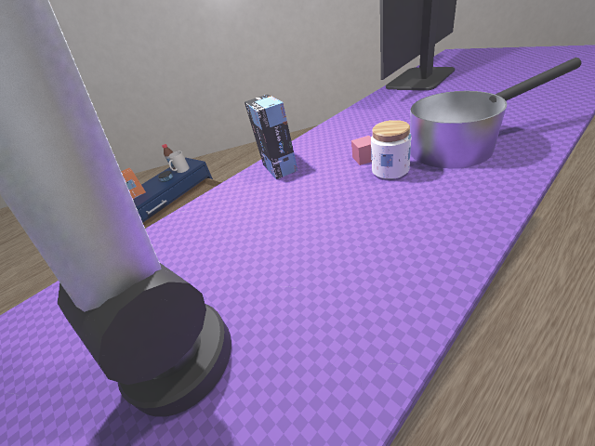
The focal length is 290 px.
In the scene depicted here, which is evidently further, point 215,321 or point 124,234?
point 215,321

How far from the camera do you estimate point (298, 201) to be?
1.975 feet

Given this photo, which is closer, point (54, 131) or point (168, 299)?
point (54, 131)

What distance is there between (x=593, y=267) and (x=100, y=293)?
1854mm

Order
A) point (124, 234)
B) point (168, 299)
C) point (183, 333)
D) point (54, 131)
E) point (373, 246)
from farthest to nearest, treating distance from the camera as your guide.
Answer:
1. point (373, 246)
2. point (183, 333)
3. point (168, 299)
4. point (124, 234)
5. point (54, 131)

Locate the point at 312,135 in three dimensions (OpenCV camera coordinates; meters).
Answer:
(0.044, -0.254, 0.842)

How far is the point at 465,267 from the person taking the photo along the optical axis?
0.403 metres

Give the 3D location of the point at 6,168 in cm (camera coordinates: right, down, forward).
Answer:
(-18.5, -3.5, 18.5)

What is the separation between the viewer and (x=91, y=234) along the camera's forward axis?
0.221 meters

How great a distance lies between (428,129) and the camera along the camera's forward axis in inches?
22.24

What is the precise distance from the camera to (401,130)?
0.541 metres

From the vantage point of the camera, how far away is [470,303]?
0.361 meters

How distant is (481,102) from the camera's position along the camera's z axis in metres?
0.620

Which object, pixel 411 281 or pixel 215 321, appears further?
pixel 411 281

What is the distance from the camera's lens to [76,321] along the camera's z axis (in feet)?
0.868

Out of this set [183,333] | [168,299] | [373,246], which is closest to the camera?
[168,299]

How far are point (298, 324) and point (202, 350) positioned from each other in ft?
0.402

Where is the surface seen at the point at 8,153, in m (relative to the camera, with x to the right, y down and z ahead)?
(-0.179, -0.043, 0.181)

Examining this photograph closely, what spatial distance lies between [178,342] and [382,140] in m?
0.469

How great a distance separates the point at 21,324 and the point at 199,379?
386 mm

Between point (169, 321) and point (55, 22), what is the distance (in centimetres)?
24.2

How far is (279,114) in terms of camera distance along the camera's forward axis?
1.997 ft

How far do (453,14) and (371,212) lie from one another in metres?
1.018
